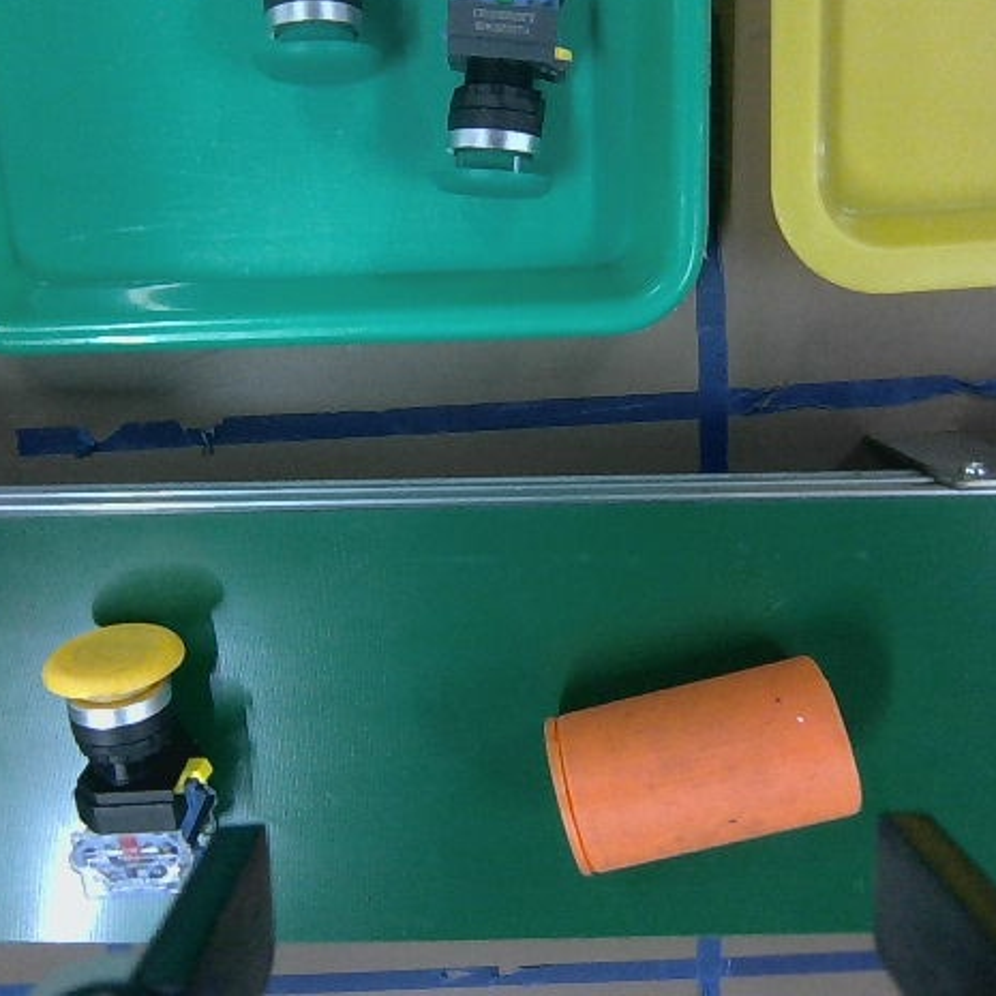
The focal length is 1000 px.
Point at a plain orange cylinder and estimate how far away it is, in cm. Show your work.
Pixel: (686, 770)
Opposite edges: (559, 800), (844, 731)
Span in pixels = √((844 − 559)² + (800 − 731)²) = 293 px
Actual span ≈ 8.1 cm
Depth = focal length × actual span / span in pixels = 1000 × 8.1 / 293 = 27.6 cm
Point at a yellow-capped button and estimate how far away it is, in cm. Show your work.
Pixel: (106, 665)
Opposite edges: (46, 662), (180, 662)
Span in pixels = 180 − 46 = 134 px
Actual span ≈ 3.7 cm
Depth = focal length × actual span / span in pixels = 1000 × 3.7 / 134 = 27.6 cm
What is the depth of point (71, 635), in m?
0.304
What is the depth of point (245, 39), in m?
0.319
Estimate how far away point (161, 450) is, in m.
0.358
